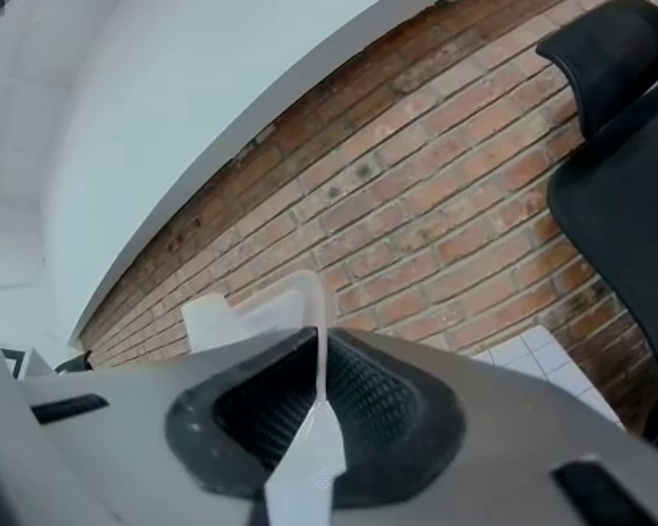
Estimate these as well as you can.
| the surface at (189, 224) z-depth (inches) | 29.0 |
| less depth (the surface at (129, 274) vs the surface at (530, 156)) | surface at (530, 156) |
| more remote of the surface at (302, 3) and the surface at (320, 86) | surface at (320, 86) |
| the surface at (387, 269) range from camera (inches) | 20.4 |
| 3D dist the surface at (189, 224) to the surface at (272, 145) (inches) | 16.2 |
